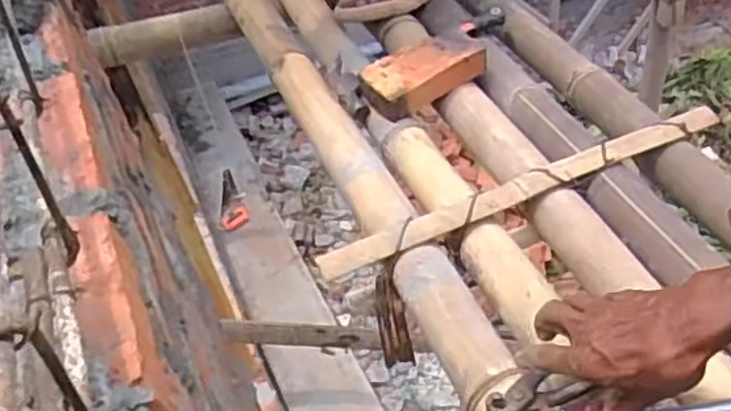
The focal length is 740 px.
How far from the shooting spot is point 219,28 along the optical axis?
1.370 m

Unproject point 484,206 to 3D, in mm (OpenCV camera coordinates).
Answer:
(127, 1, 786)

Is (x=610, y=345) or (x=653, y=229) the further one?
(x=653, y=229)

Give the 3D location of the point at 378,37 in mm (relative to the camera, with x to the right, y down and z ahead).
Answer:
(23, -262, 1170)

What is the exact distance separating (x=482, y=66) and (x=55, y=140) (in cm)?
56.1

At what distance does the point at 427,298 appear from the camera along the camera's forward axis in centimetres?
71.9

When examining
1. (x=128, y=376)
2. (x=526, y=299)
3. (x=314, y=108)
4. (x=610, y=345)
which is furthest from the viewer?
(x=314, y=108)

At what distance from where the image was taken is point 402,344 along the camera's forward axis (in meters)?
0.871

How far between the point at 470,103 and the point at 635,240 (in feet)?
1.007

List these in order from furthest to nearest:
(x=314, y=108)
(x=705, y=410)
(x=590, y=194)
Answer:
(x=314, y=108), (x=590, y=194), (x=705, y=410)

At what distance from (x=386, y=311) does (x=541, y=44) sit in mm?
484

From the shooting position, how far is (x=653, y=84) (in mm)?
1928

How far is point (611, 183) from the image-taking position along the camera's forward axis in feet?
2.603

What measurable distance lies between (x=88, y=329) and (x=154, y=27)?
3.386 feet

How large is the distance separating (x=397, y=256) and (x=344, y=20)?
1.722 ft

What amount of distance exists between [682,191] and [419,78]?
35.9 centimetres

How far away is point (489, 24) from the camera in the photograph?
1.090m

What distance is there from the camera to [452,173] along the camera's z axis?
2.851ft

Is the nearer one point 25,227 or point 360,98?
point 25,227

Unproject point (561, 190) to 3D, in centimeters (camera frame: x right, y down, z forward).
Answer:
(21.4, -1.6, 78.5)

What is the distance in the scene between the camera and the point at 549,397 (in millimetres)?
604

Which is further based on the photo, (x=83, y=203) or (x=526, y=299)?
(x=526, y=299)

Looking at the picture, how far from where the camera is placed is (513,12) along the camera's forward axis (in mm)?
1103
